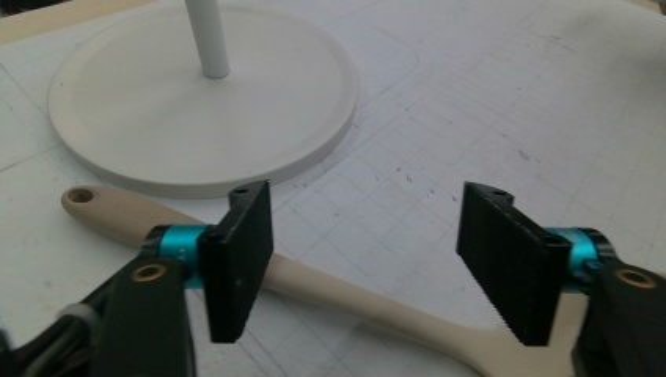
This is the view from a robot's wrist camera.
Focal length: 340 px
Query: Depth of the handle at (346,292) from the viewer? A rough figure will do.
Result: 16 cm
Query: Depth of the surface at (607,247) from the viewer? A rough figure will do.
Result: 8 cm
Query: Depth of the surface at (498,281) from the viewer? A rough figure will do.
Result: 9 cm
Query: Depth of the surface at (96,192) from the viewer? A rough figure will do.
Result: 17 cm
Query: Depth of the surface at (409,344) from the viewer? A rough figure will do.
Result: 16 cm
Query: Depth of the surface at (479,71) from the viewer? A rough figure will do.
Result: 31 cm
